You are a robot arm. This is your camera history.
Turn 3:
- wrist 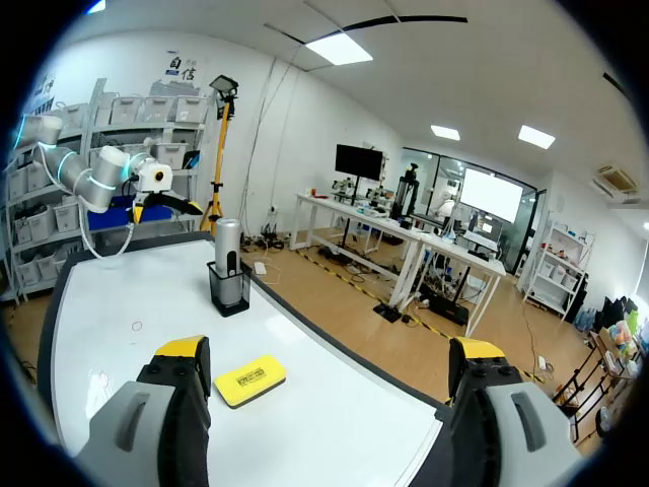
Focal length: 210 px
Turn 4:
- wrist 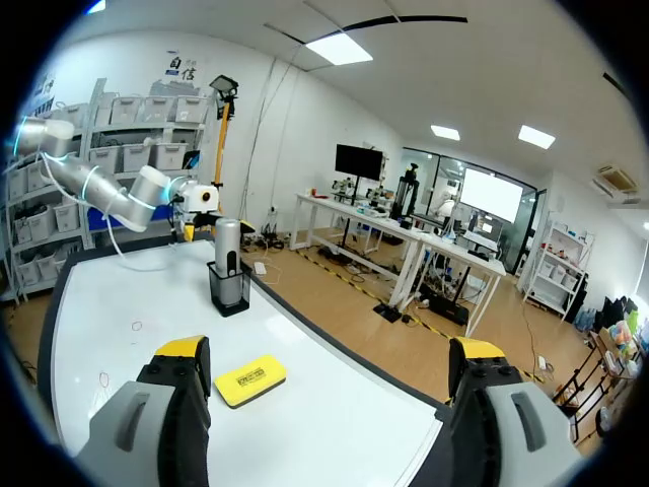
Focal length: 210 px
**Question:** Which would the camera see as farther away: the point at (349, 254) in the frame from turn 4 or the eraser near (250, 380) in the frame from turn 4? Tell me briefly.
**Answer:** My answer is the point at (349, 254) in the frame from turn 4.

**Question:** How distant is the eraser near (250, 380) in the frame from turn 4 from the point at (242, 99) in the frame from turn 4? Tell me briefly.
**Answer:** Around 2.86 m.

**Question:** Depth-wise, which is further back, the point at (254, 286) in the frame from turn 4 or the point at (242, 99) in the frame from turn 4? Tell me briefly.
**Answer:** the point at (242, 99) in the frame from turn 4

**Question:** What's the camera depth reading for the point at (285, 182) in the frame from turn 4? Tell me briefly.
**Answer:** Approximately 3.02 m.

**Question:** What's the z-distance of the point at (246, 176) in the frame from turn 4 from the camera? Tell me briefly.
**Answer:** That's 2.52 m.

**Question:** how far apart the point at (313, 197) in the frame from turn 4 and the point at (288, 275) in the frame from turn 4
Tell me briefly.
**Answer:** Around 0.99 m, point to point.

